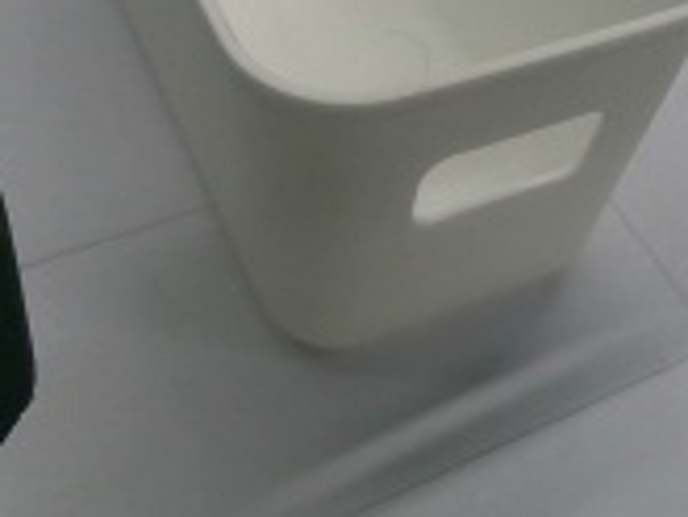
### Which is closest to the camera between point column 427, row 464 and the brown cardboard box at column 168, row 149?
I don't see a brown cardboard box.

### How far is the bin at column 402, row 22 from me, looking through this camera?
29 cm.

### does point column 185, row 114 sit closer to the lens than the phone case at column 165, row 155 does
I can't tell, because I don't see any phone case.

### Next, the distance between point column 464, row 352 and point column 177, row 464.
7 cm.

